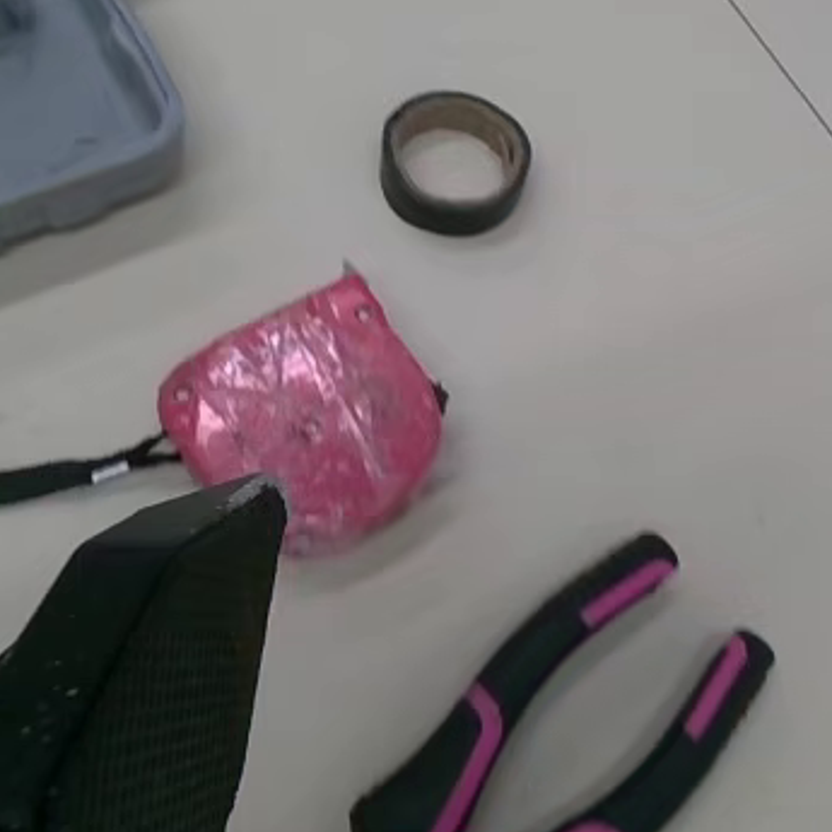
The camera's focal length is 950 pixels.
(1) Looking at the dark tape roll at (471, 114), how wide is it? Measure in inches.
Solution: roughly 1.6 inches
